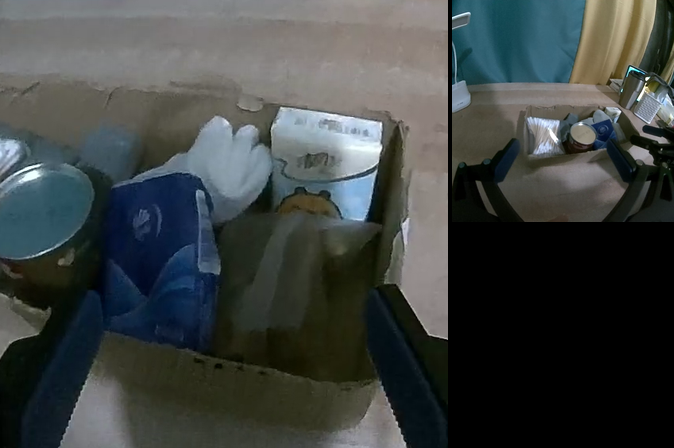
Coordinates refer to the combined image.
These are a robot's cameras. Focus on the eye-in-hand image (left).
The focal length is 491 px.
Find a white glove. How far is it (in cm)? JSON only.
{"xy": [236, 159], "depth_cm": 20.1}
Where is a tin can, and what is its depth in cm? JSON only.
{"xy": [41, 212], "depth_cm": 19.4}
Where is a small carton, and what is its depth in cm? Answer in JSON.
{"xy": [323, 163], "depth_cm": 19.8}
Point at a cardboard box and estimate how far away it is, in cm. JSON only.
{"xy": [279, 377], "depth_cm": 13.0}
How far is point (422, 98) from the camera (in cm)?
31.7
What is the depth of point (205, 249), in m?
0.174
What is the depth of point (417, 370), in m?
0.080
